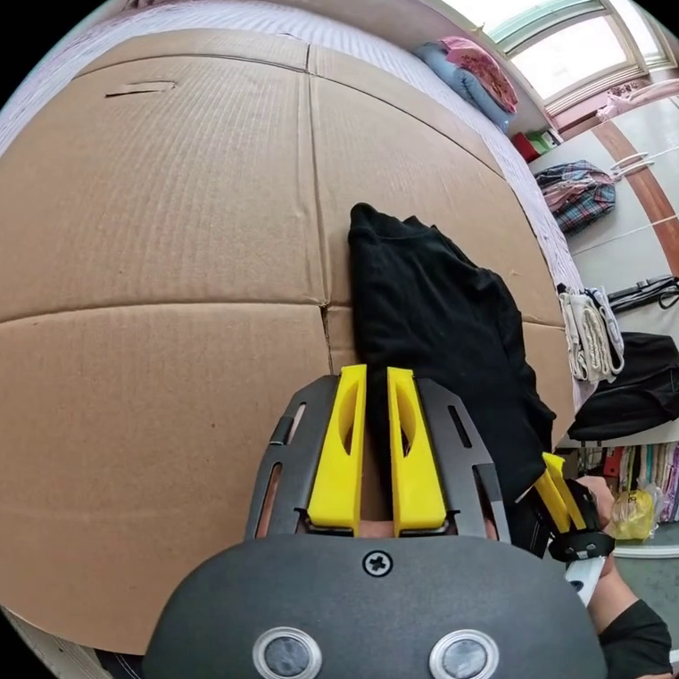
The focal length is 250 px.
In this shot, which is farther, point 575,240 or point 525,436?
point 575,240

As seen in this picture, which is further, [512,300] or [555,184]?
[555,184]

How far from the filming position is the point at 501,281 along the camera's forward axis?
16.60 inches

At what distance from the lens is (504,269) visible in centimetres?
55.6

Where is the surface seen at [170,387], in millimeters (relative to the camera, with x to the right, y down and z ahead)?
(-142, 36, 183)

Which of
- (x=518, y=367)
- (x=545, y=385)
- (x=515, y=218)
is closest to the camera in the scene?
(x=518, y=367)

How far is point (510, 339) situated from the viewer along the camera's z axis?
1.284 ft

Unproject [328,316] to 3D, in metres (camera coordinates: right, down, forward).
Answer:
(-0.012, -0.026, 0.274)

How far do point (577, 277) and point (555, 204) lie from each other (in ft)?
4.124

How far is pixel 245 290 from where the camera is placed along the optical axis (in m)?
0.236

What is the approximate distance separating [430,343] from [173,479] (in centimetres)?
32.0

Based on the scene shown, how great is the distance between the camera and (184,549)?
13.6cm

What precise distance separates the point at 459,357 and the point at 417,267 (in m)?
0.141

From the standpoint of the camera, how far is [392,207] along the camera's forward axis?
39.0cm

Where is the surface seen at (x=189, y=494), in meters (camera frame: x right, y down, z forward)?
(-0.126, 0.119, 0.158)

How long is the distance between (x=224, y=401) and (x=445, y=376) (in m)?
0.263

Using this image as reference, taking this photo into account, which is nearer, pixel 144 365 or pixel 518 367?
pixel 144 365

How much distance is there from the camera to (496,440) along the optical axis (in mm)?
305

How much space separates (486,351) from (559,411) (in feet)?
1.754

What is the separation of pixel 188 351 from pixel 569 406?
107.1cm

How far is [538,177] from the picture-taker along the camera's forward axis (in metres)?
1.875

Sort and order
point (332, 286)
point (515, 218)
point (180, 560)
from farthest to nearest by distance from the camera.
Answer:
point (515, 218) > point (332, 286) > point (180, 560)

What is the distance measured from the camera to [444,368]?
0.312 metres
